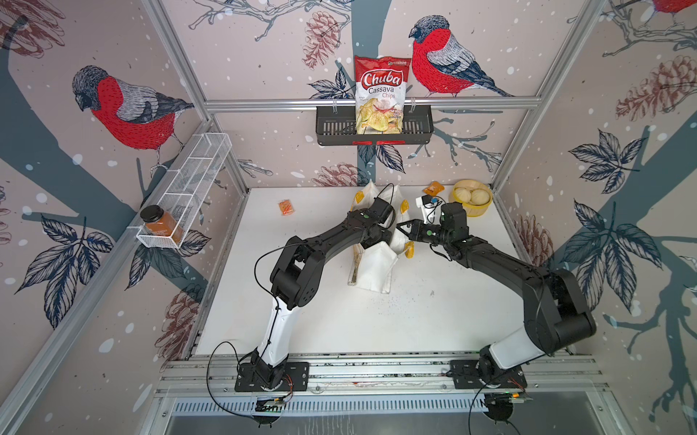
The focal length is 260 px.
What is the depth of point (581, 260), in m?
0.809
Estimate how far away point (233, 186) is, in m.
1.213
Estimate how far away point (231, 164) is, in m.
1.135
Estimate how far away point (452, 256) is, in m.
0.687
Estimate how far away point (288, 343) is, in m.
0.657
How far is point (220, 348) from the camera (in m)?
0.799
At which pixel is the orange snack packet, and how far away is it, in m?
(286, 207), 1.137 m
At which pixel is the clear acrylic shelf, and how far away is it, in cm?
(203, 154), 91.0 cm
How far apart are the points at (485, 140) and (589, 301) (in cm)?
67.6
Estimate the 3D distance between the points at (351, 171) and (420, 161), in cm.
31.9
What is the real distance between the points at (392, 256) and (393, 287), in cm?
19.9
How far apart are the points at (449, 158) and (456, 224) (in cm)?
58.9
